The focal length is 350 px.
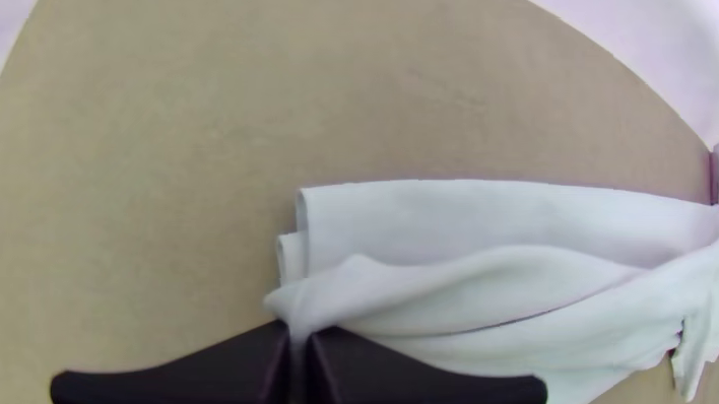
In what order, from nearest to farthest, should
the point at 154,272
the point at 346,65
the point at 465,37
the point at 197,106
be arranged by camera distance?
1. the point at 154,272
2. the point at 197,106
3. the point at 346,65
4. the point at 465,37

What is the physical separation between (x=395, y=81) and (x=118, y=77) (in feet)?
0.530

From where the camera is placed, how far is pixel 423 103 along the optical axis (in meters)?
0.202

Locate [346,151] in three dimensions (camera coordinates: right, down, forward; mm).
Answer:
(-6, -26, 181)

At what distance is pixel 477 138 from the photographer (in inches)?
8.21

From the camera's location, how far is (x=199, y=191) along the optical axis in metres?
0.156

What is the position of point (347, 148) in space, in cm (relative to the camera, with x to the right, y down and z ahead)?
(-0.6, -2.8, 18.2)

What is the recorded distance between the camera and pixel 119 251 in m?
0.139

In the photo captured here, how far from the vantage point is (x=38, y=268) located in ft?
0.400

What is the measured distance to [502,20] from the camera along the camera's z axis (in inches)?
9.78

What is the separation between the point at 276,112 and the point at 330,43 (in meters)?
0.058

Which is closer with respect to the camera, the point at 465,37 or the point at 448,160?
the point at 448,160

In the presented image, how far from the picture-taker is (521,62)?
0.241m

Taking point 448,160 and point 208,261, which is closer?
point 208,261

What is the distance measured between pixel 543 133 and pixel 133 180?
10.39 inches

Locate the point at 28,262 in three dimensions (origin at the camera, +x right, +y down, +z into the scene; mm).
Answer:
(-171, 28, 121)

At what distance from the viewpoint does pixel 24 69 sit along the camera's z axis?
138 mm

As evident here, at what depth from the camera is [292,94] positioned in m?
0.180

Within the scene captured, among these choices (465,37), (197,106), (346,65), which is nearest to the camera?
(197,106)

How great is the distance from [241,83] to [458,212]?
0.131m

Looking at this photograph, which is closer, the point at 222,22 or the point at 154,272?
the point at 154,272

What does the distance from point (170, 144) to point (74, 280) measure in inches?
3.41

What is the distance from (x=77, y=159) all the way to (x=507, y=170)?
25.1cm
